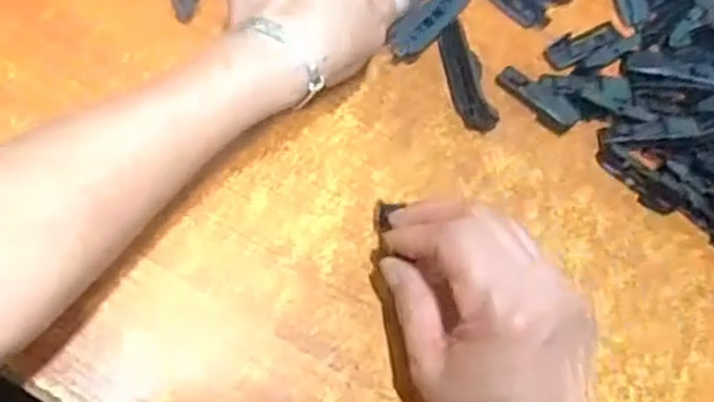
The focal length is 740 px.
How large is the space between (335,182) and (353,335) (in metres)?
0.09

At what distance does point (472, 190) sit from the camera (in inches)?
17.68

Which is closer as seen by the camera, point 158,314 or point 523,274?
point 523,274

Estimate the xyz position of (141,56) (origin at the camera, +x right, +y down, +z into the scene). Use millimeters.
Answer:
(-128, -87, 426)

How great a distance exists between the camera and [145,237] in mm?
388

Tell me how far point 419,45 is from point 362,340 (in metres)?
0.18

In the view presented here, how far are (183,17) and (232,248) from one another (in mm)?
146

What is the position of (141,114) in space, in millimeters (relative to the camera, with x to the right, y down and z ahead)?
(-91, -37, 302)

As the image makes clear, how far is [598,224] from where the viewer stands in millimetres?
458

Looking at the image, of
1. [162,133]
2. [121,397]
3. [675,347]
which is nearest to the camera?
[162,133]

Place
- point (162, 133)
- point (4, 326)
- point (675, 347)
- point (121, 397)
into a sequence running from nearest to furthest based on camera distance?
point (4, 326) < point (162, 133) < point (121, 397) < point (675, 347)

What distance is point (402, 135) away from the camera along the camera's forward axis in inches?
17.71

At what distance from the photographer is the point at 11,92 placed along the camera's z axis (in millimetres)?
400

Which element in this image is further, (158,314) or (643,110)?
(643,110)

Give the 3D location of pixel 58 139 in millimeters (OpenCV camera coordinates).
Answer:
(-118, -25, 279)

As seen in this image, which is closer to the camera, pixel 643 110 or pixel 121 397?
pixel 121 397

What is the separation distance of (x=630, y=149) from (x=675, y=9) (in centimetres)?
10.7

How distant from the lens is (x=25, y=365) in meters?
0.35

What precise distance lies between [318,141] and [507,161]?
0.367ft

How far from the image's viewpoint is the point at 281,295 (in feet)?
1.31

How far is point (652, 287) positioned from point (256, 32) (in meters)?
0.26

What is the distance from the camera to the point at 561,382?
33.8cm

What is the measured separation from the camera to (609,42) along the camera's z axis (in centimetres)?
50.0
